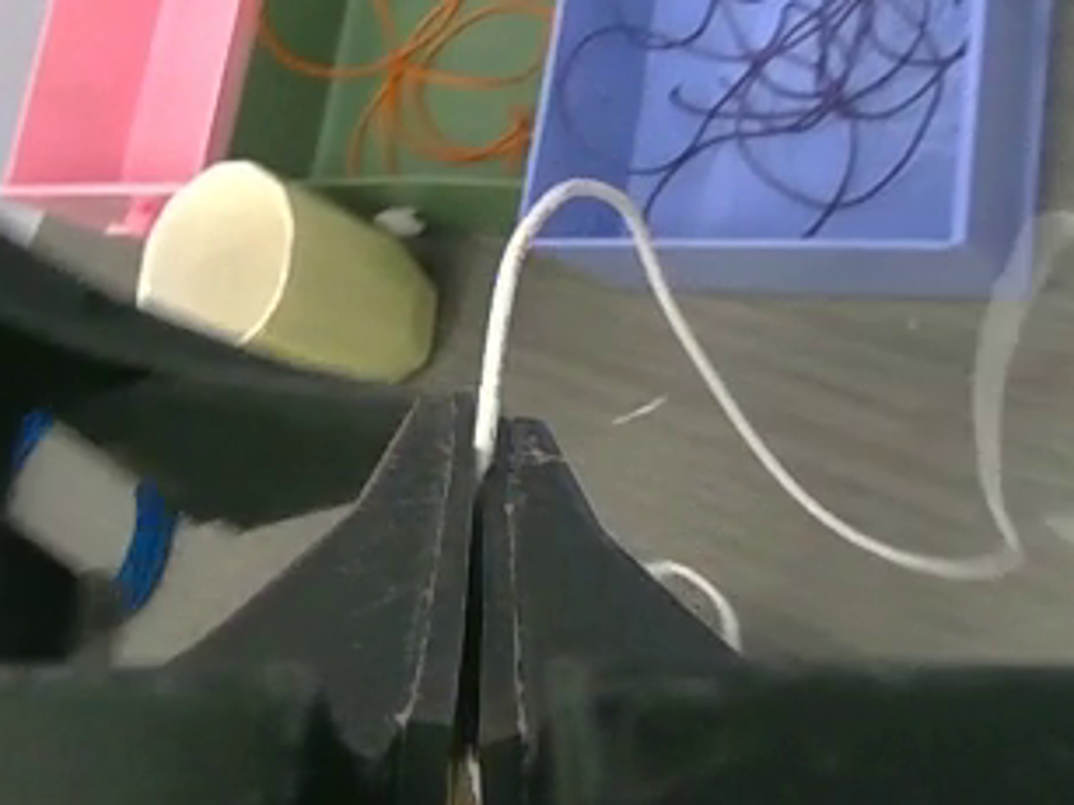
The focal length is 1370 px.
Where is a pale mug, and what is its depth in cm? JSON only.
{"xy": [285, 274], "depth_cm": 51.5}
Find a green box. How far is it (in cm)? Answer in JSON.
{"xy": [418, 1], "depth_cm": 67.1}
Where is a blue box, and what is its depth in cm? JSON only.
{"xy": [970, 187], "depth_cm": 41.4}
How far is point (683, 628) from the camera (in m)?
0.085
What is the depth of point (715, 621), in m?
0.501
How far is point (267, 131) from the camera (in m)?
0.656
